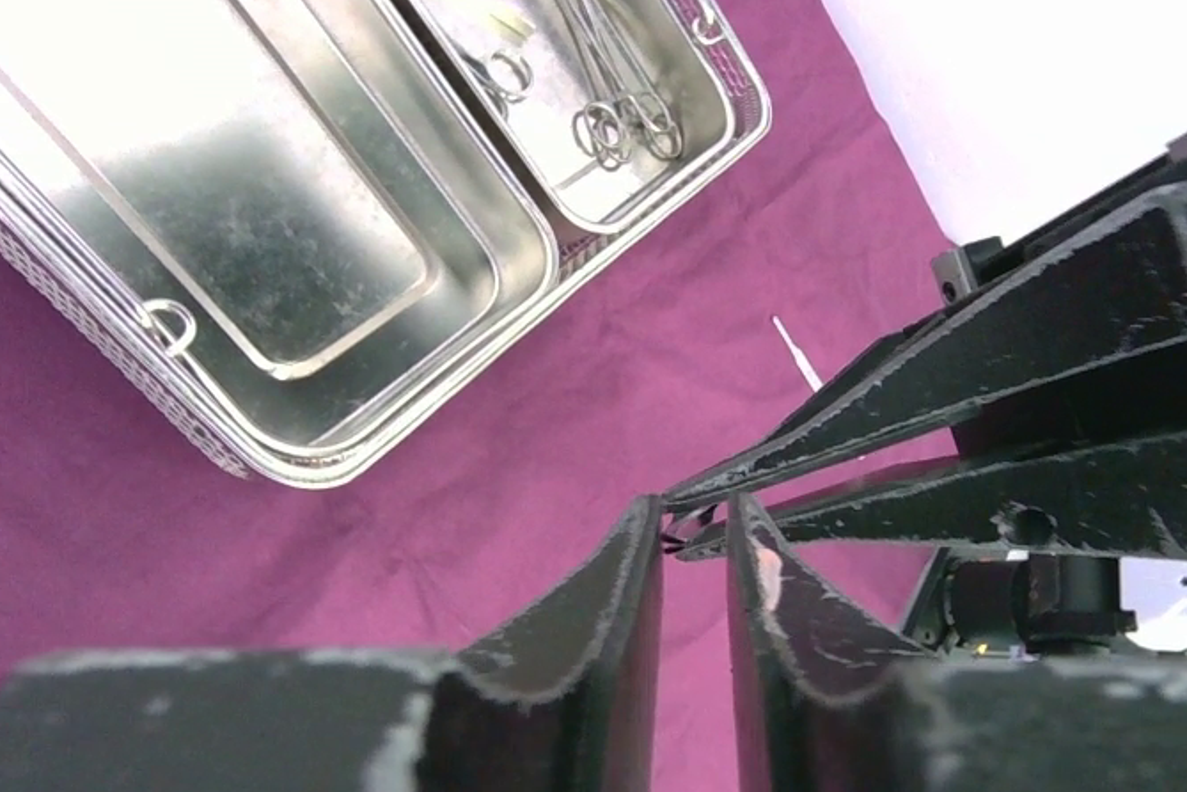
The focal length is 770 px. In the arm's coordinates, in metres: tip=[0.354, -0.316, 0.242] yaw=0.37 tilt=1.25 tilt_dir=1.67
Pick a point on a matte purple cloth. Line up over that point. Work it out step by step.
Matte purple cloth: at (112, 547)
Where the gripper would land: (353, 573)
Error right in the image: about -0.082 m
Error up in the image: about 0.005 m
Image right, in the arm's axes = (cos(yaw), sin(yaw)) = (cos(0.37), sin(0.37)) = (0.932, 0.362)
Image up, in the arm's axes = (-sin(yaw), cos(yaw)) = (-0.362, 0.932)
Move = error right * image right + error up * image up = -0.082 * (0.932, 0.362) + 0.005 * (-0.362, 0.932) = (-0.078, -0.025) m
New position = tip + move = (0.354, -0.316) + (-0.078, -0.025) = (0.276, -0.341) m
Length of the move = sqrt((-0.078)^2 + (-0.025)^2) = 0.082 m
Lined up to begin with (within 0.02 m)? 0.082 >= 0.02, so no
